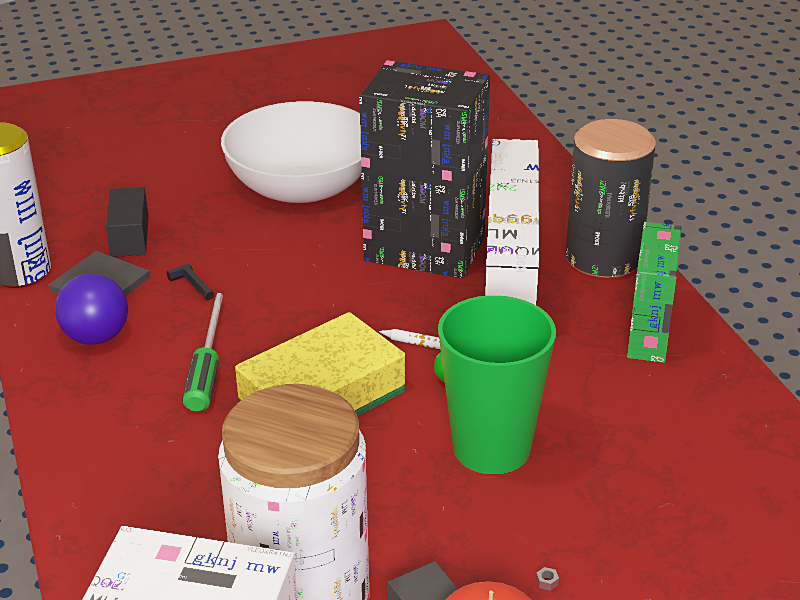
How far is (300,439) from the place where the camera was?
783 millimetres

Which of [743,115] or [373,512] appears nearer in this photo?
[373,512]

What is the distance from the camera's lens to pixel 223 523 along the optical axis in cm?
93.6

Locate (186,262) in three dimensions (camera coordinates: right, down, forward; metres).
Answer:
(-0.186, -0.033, 1.196)

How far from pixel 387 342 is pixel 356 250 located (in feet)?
0.62

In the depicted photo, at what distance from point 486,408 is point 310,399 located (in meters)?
0.16

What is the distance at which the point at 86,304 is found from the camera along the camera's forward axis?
106.3 centimetres

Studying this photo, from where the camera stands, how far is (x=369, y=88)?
111.1cm

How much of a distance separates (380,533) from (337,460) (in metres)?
0.17

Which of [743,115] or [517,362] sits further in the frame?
[743,115]

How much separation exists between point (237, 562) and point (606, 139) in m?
0.56

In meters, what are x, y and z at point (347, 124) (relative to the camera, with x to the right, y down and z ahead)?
(-0.050, -0.169, 1.321)

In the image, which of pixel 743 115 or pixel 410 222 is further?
pixel 743 115

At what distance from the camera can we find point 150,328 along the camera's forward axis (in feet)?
3.67

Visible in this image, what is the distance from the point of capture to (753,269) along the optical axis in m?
2.47

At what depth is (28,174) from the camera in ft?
3.67

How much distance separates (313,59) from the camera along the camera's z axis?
4.996 feet
